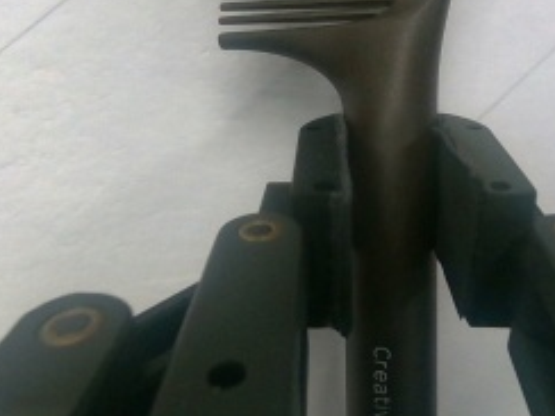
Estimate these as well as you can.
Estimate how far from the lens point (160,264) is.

approx. 5.1 inches

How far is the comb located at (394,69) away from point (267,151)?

approx. 1.9 inches

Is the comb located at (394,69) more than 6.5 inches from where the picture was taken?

nope

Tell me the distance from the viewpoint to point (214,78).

approx. 5.1 inches

